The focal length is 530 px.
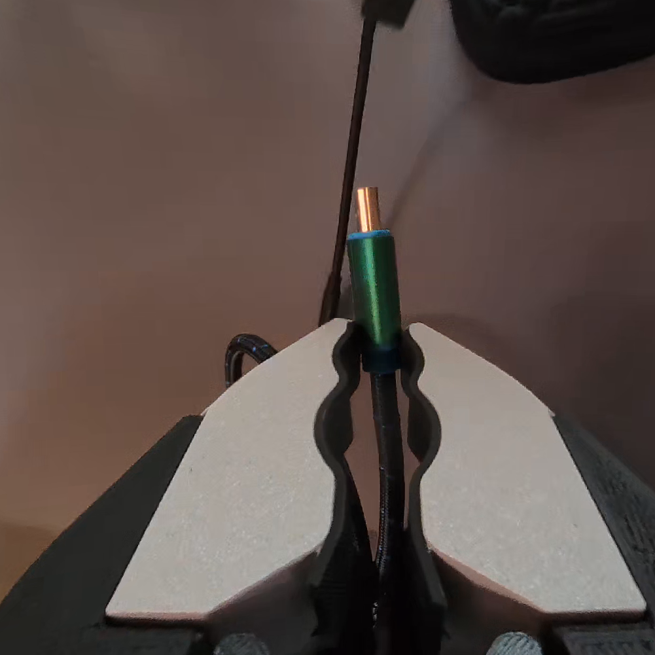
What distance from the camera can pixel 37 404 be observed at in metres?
0.316

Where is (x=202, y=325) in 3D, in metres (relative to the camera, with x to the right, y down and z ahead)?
(-0.066, 0.001, 0.296)

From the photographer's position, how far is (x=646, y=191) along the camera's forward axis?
238 millimetres

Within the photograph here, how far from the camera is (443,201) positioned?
0.271 metres

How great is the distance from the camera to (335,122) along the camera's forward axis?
310 millimetres

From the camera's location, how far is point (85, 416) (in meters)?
0.302

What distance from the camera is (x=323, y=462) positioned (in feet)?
0.273

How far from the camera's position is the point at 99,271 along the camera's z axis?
1.090ft

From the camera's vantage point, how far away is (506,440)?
3.33 inches

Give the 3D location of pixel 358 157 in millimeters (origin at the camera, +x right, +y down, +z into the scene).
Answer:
(20, -91, 297)

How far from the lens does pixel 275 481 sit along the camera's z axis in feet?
0.265
